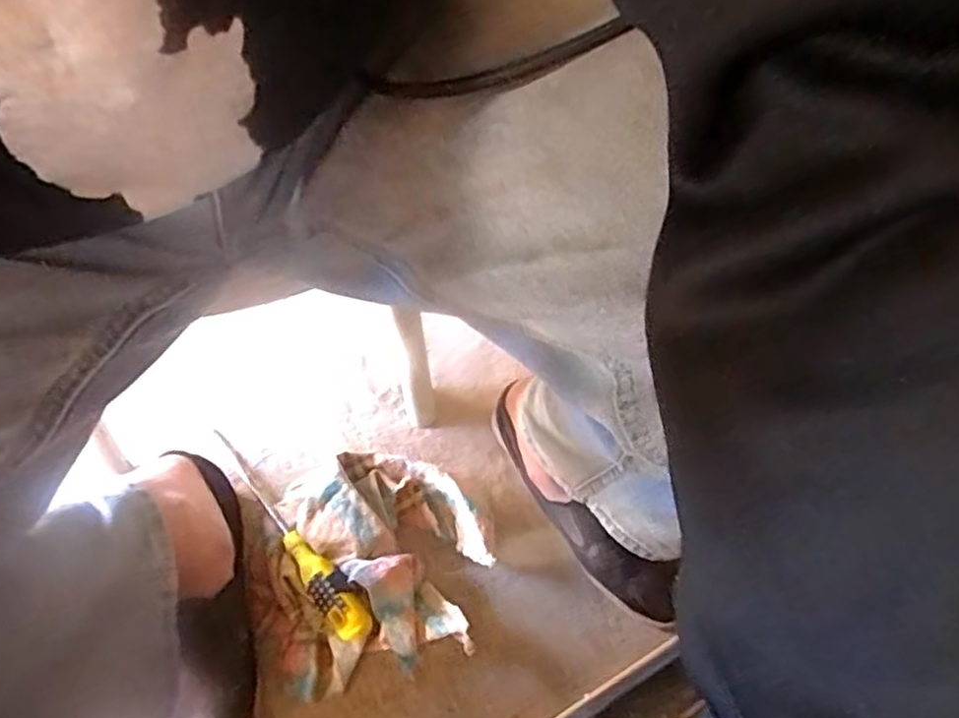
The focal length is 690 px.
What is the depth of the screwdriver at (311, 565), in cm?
58.6
